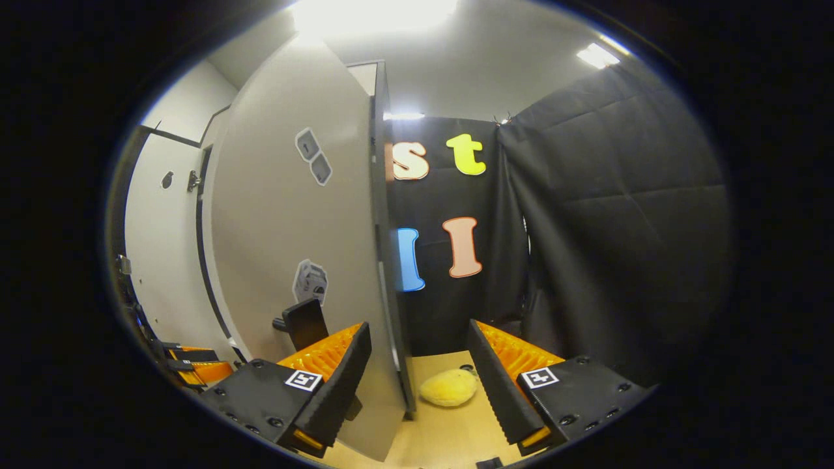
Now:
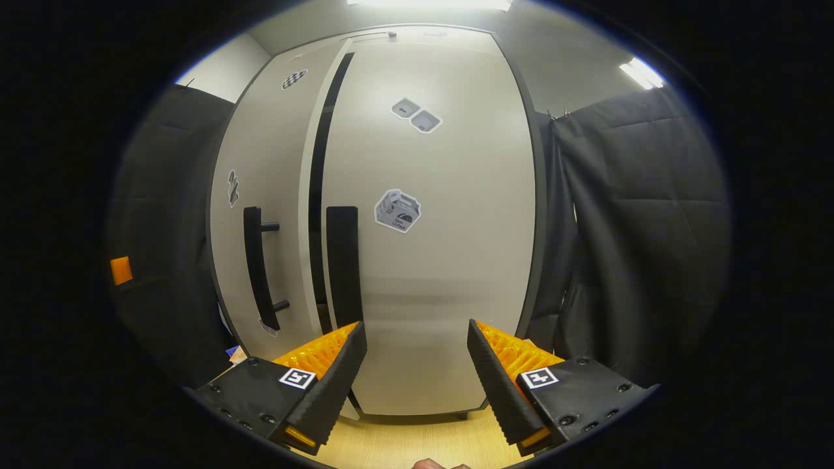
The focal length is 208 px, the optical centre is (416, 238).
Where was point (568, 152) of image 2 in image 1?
[512, 158]
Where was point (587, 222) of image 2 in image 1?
[536, 228]
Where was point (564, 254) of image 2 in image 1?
[517, 262]
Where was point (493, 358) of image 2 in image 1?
on the gripper
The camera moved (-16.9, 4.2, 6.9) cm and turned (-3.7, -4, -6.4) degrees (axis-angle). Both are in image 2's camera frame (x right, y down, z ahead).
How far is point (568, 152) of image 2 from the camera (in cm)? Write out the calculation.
Match in image 1: (512, 158)
Lens distortion: too large to triangulate
Depth ≈ 75.3 cm
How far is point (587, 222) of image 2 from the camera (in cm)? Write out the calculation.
Match in image 1: (536, 228)
Lens distortion: too large to triangulate
Depth ≈ 67.6 cm
